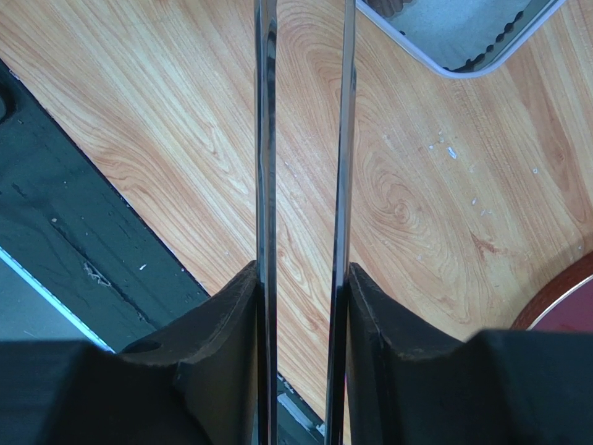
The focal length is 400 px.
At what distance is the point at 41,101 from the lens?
0.264m

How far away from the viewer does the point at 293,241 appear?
0.293 m

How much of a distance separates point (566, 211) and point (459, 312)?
0.104 metres

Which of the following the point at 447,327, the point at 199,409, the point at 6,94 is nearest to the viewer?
the point at 199,409

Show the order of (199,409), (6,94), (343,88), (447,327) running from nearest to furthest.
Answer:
(199,409), (343,88), (6,94), (447,327)

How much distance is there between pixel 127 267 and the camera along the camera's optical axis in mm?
319

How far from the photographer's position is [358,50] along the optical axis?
0.744 feet

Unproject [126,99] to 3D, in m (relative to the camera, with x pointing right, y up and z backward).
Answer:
(-0.109, 0.079, -0.257)

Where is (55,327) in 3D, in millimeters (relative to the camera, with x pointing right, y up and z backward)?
(-216, -94, -358)

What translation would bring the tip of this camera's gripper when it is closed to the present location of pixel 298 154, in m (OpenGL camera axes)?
(0.000, 0.061, -0.111)

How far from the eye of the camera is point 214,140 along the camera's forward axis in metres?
0.263

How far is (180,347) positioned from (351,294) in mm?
50

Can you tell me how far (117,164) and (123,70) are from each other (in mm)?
65

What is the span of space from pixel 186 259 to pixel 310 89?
161 mm

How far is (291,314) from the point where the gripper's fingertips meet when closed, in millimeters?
186

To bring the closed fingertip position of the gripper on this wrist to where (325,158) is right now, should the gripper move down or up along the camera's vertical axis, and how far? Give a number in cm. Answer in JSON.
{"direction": "up", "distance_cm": 5.8}

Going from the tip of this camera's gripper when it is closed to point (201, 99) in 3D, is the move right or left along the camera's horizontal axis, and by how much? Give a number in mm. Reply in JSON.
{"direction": "left", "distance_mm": 61}

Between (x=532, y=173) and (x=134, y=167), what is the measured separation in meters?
0.264

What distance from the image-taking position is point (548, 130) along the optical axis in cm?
23.4

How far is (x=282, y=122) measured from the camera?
0.825 ft

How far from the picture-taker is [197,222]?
0.968 ft

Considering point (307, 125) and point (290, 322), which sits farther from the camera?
point (290, 322)

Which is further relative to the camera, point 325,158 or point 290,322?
point 290,322

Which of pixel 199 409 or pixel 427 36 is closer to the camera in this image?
pixel 199 409

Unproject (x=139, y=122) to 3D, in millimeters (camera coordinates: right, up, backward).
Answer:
(-104, 66, -263)

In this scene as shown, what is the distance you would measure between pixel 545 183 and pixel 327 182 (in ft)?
0.456

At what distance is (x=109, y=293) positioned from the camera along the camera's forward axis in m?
0.331
